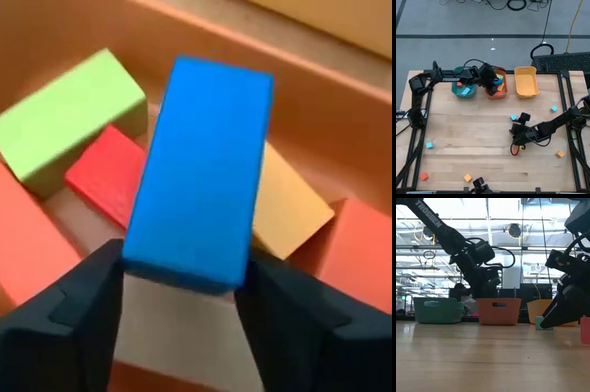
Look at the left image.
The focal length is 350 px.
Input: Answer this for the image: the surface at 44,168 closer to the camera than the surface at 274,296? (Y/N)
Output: N.
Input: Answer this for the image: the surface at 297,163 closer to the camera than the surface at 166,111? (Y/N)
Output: N.
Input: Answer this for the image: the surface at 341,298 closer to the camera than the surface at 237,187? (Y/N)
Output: Y.
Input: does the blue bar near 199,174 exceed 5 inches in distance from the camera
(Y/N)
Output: N.
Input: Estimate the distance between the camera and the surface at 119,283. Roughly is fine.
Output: 4 inches.
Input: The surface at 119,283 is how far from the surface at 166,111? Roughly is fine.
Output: 2 inches.
